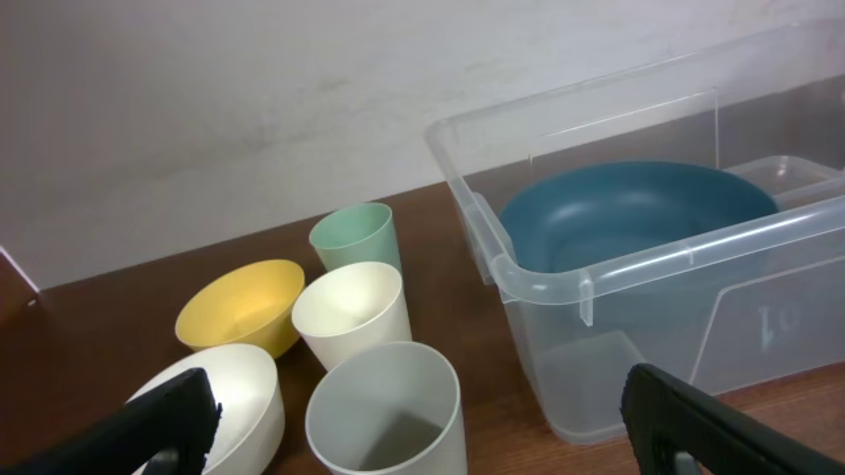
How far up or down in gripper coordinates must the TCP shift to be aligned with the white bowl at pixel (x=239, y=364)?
15.8 centimetres down
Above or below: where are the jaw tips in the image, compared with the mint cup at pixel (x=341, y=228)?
below
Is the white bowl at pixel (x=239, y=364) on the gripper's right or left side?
left
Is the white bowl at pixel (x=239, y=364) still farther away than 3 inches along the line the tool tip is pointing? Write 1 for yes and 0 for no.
1
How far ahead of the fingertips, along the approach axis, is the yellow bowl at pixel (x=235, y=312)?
28.2 centimetres
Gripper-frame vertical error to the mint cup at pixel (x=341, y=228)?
9.5 centimetres down
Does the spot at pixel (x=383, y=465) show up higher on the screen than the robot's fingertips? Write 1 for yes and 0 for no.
0
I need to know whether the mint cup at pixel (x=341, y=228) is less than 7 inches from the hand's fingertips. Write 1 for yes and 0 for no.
0
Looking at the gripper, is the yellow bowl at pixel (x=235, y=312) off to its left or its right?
left
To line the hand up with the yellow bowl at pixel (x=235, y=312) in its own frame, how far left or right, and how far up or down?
19.0 centimetres to the left / 18.3 centimetres down
